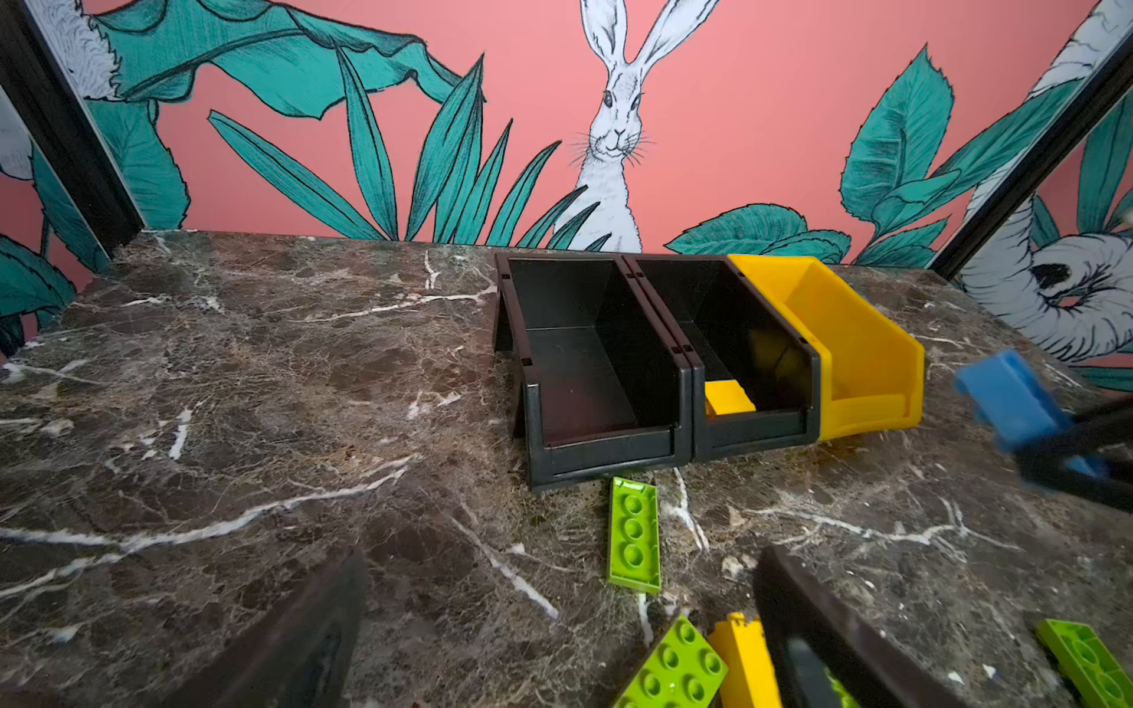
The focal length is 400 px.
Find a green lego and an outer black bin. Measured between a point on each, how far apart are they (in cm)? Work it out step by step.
Green lego: pixel (635, 541), depth ≈ 25.9 cm
Outer black bin: pixel (603, 372), depth ≈ 37.3 cm
Gap in the image plane ≈ 9.5 cm
Depth gap = 37.3 − 25.9 = 11.4 cm
Straight-line distance = √(gap in the image plane² + depth gap²) = √(9.5² + 11.4²) = 14.8 cm
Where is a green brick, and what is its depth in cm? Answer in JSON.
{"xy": [678, 679], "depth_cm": 20.2}
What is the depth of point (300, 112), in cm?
40.7
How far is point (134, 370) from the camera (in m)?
0.297
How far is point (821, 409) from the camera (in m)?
0.321
